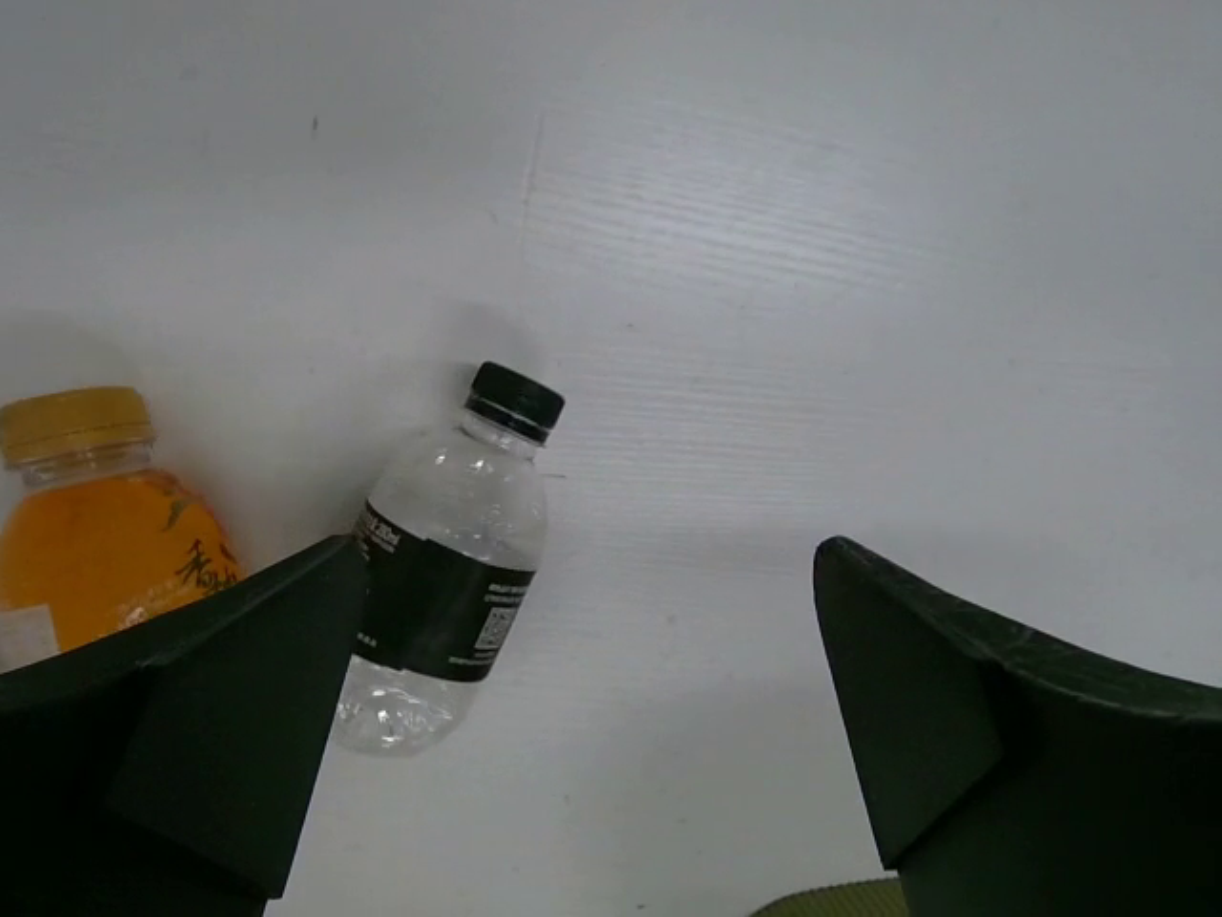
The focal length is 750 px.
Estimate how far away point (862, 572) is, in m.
0.122
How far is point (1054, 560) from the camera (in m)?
0.360
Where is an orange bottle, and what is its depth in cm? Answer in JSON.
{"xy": [105, 535], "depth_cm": 22.1}
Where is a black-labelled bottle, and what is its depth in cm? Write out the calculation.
Pixel: (443, 574)
Opposite edges: (361, 752), (518, 373)
Apparent size = √((518 - 361)² + (752 - 373)²) = 410 px
Real size ≈ 13.8 cm
Distance = focal length · real size / apparent size = 750 · 13.8 / 410 = 25.2 cm
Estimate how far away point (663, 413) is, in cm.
30.2
